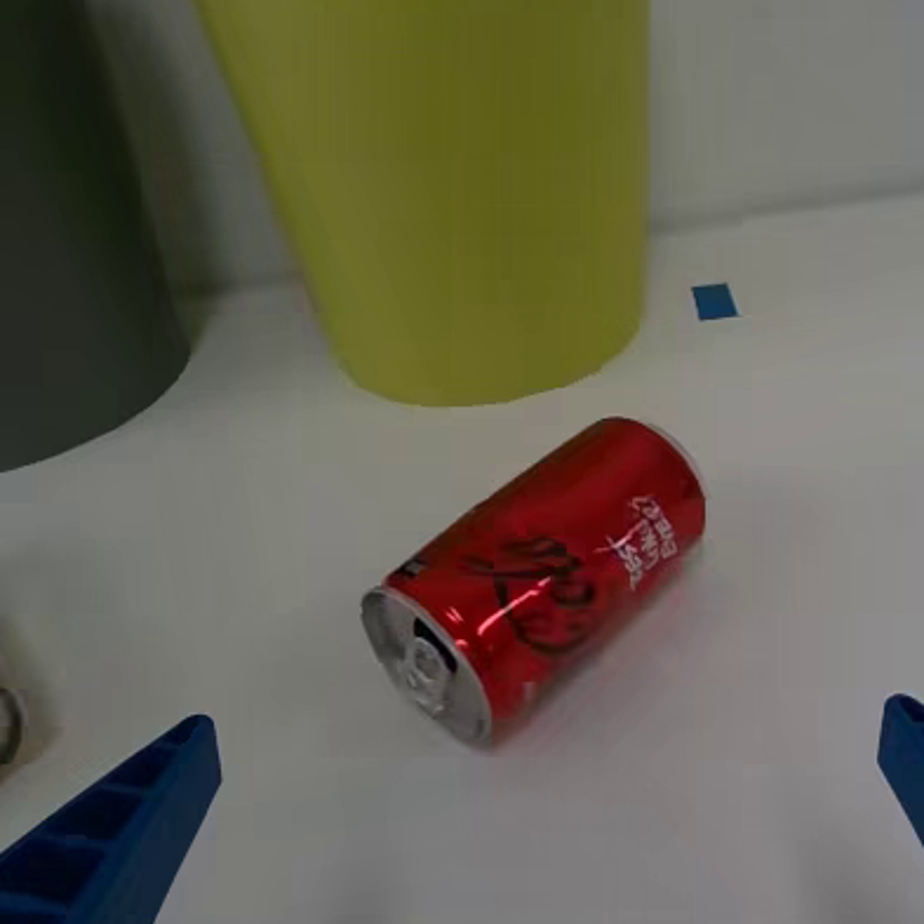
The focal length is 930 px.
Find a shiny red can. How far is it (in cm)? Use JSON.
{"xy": [541, 574], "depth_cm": 25.3}
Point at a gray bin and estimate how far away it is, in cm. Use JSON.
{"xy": [62, 182], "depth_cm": 39.0}
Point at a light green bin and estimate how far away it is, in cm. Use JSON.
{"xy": [438, 64], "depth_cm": 32.7}
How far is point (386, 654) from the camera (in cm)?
27.5
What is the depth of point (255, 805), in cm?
26.0
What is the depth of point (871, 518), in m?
0.325
